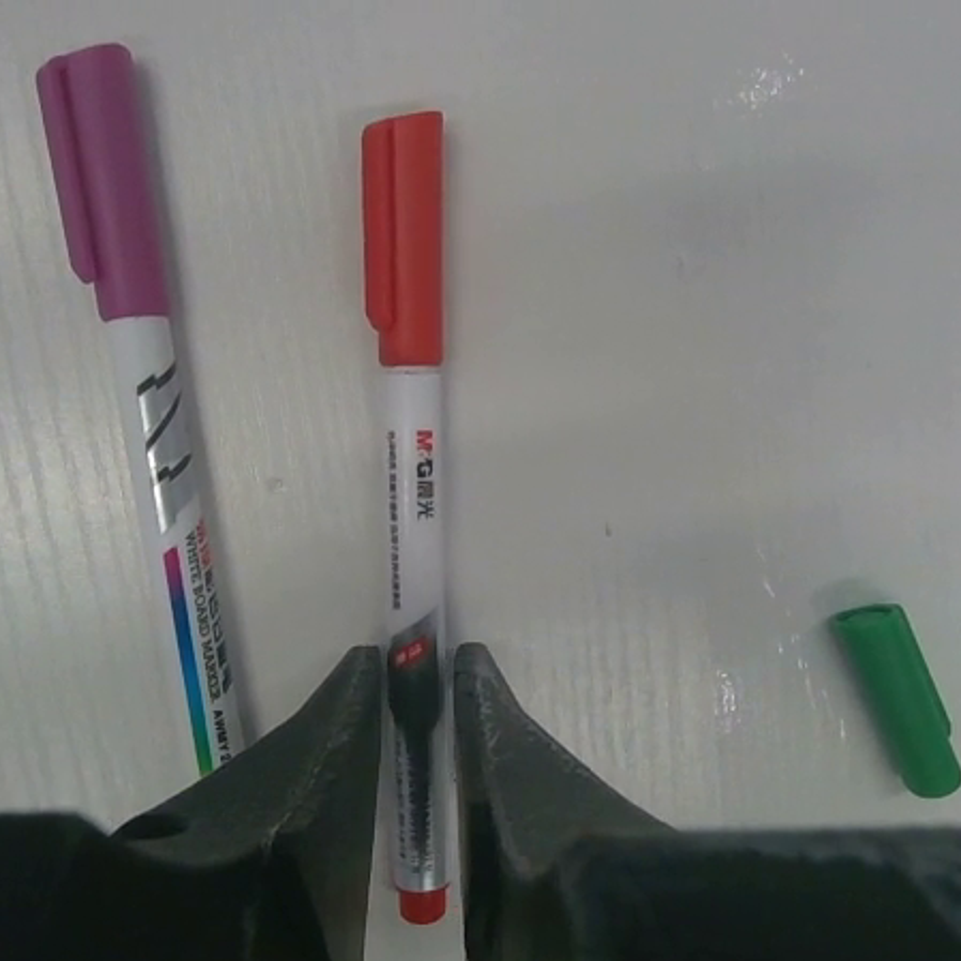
Operator: Looking from the camera, where would a wedge on the red cap at column 403, row 148 stop it from drifting sideways into the green cap at column 878, row 643, right or left? Return JSON.
Robot: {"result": "right"}
Operator: From the camera's viewpoint, should the purple cap at column 90, row 105 be moved right or left to close the sideways gap to the green cap at column 878, row 643? Return JSON.
Robot: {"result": "right"}
Operator: If the purple cap at column 90, row 105 and the red cap at column 403, row 148 swapped places, which way would the red cap at column 403, row 148 have to move across the image, left or right? Return JSON.
Robot: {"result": "left"}
